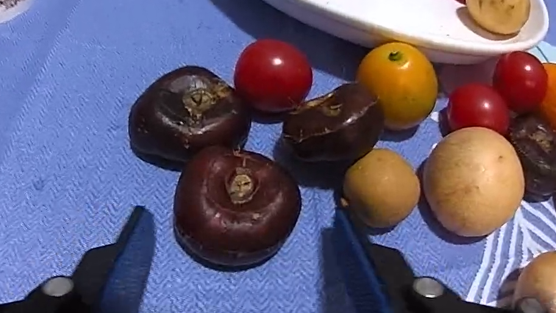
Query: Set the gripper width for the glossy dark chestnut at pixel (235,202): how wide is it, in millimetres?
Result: 39 mm
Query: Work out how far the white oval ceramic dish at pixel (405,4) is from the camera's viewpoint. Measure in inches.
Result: 8.7 in
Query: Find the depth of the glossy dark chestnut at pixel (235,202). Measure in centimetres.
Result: 11.6 cm
